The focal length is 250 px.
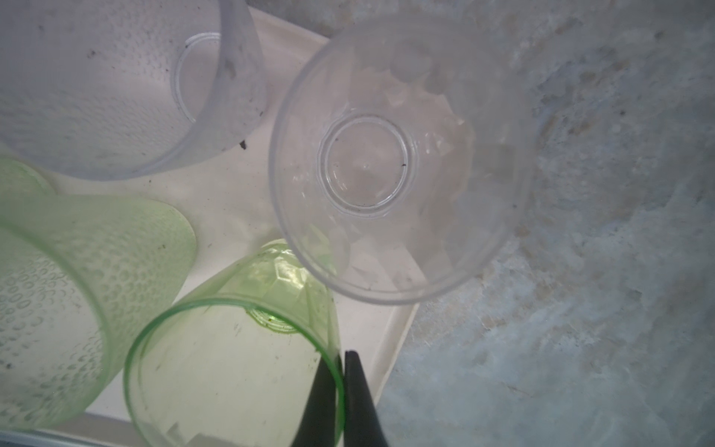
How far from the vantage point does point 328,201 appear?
0.148 meters

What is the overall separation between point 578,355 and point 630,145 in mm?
140

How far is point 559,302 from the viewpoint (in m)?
0.174

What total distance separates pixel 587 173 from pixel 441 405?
0.181m

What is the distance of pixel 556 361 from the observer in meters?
0.186

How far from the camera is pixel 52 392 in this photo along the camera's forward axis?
0.096 metres

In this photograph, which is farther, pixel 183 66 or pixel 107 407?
pixel 107 407

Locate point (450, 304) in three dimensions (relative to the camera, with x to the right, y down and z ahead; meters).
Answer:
(0.076, 0.052, 0.173)

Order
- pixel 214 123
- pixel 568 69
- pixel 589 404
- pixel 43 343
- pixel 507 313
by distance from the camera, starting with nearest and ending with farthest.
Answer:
pixel 214 123 < pixel 43 343 < pixel 568 69 < pixel 507 313 < pixel 589 404

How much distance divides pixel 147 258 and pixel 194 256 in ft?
0.173

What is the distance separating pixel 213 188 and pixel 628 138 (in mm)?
247

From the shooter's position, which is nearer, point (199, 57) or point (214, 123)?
point (214, 123)

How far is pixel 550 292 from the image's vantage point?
0.172 m

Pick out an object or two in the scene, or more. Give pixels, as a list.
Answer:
- bright green faceted tumbler (286, 271)

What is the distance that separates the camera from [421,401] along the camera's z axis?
0.192 meters

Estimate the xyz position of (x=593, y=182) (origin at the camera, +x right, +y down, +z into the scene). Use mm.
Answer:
(157, -23, 155)

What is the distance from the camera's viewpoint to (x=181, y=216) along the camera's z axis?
14.8 cm

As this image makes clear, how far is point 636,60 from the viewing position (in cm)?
13.9
